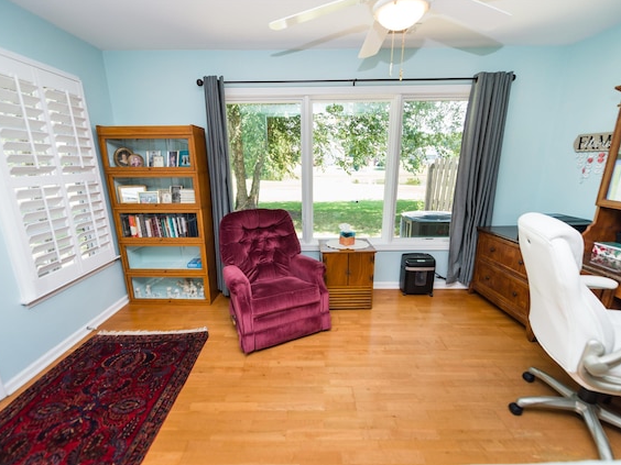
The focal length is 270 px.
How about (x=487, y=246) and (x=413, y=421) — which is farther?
(x=487, y=246)

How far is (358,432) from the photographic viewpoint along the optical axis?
146cm

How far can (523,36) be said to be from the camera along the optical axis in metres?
2.41

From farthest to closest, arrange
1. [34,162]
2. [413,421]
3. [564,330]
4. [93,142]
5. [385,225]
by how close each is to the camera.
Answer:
[385,225] → [93,142] → [34,162] → [413,421] → [564,330]

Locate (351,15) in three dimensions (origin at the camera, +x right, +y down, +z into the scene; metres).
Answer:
(0.30, -1.57, 1.96)

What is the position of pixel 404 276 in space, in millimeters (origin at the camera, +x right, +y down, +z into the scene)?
(1013, 474, 2949)

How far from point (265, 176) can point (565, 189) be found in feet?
9.72

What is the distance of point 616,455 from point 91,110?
4236mm

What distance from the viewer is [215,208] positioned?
9.01 ft

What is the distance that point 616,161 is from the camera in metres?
1.81

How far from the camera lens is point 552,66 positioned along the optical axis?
8.74 ft

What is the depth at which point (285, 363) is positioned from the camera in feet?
6.40

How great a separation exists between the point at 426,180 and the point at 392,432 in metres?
2.40

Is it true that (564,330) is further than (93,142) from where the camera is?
No

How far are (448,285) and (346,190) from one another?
5.16ft

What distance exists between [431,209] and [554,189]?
115 centimetres

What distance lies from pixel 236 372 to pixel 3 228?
5.75ft

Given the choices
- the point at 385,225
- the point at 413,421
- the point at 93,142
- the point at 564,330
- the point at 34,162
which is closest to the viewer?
the point at 564,330

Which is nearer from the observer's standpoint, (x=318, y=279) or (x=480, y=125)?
(x=318, y=279)

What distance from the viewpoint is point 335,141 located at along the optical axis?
113 inches

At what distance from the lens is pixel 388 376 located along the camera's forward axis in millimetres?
1846

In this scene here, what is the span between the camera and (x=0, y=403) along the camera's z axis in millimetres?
1587

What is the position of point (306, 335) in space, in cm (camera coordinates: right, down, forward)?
(-3, 86, 225)
